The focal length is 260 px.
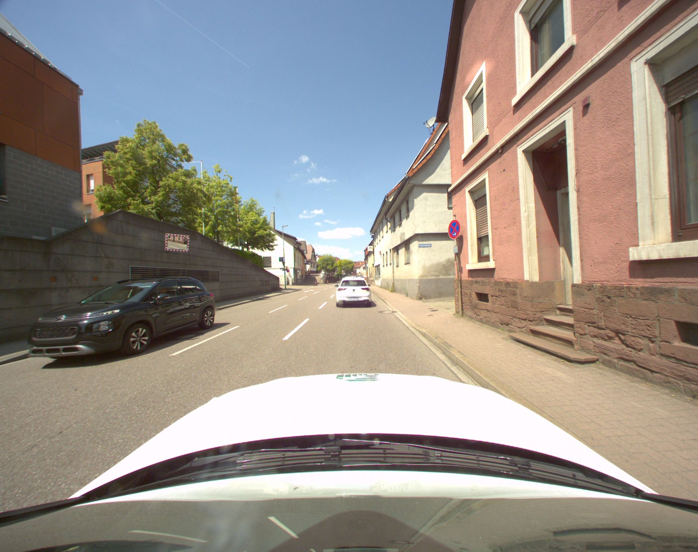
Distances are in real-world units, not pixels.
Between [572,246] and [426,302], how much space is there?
8.74 meters

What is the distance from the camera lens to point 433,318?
8298 millimetres

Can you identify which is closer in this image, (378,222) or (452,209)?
(452,209)

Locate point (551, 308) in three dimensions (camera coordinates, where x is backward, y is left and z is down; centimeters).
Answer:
(-500, -379, 65)

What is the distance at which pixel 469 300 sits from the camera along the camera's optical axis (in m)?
7.51

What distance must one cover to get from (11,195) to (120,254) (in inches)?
125

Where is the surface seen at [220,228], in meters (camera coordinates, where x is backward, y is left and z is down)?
(-22.54, 11.49, -3.92)

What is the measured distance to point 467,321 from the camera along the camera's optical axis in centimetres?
755

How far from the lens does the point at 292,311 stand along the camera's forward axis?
11270mm

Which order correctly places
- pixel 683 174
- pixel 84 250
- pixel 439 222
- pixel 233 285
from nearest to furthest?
pixel 683 174 < pixel 84 250 < pixel 439 222 < pixel 233 285

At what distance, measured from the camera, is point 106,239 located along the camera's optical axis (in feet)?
31.5

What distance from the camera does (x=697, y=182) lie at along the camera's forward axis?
10.5ft

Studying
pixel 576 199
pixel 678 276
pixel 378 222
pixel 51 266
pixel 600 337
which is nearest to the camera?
pixel 678 276

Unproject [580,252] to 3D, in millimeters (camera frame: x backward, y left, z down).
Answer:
(-3835, -3336, -323)

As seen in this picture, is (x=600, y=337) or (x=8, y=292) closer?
(x=600, y=337)

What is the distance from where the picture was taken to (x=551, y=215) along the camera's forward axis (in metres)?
5.07

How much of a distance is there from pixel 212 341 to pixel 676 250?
25.8ft

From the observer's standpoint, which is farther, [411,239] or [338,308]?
[411,239]

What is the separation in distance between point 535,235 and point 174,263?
15000 mm

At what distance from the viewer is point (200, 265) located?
50.7 feet

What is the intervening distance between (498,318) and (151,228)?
46.1ft

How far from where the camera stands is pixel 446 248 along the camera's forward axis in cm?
1336

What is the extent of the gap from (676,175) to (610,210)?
2.00 feet
